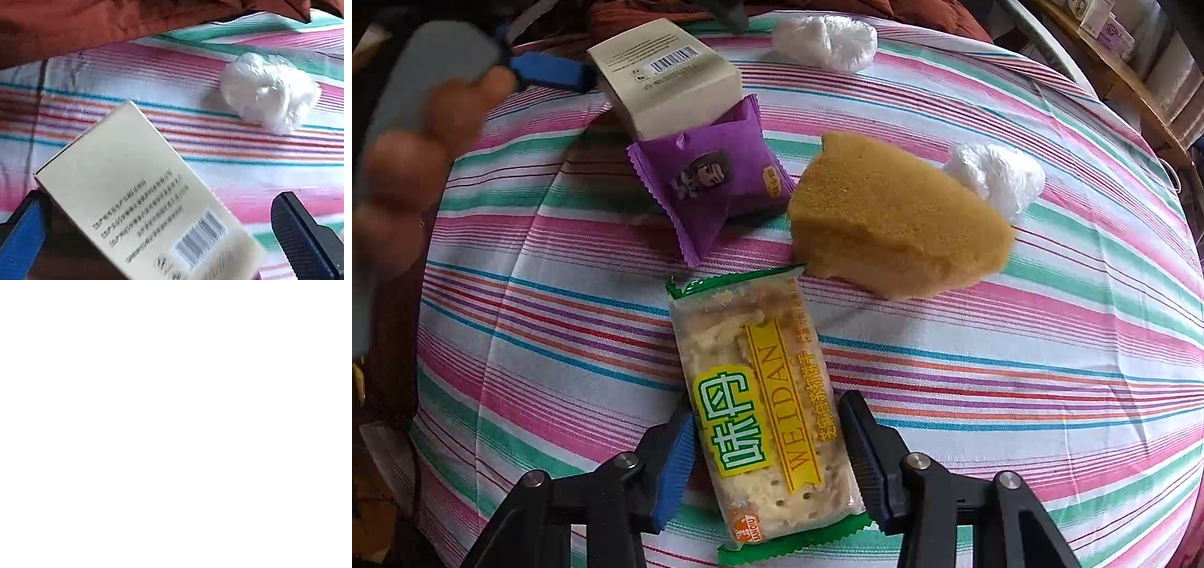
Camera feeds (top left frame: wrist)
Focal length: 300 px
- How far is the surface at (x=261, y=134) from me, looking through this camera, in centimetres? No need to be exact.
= 20
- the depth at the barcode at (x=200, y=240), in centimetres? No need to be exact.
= 12
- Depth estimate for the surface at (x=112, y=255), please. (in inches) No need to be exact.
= 4
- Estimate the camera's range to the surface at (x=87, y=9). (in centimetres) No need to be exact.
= 15
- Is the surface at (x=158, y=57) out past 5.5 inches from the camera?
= yes
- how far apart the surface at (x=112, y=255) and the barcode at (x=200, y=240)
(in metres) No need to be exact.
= 0.04
